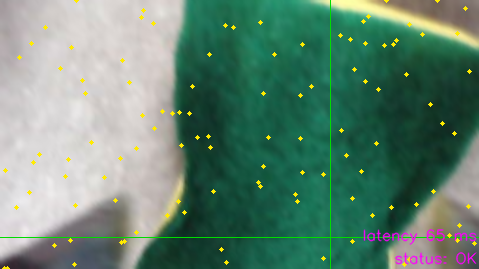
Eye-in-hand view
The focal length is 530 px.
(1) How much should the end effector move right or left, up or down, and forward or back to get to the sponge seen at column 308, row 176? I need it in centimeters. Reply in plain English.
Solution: From the current fingertip position, the sponge seen at column 308, row 176 is reached by moving 0.6 centimeters to the right, 1.8 centimeters up and 1.6 centimeters back.
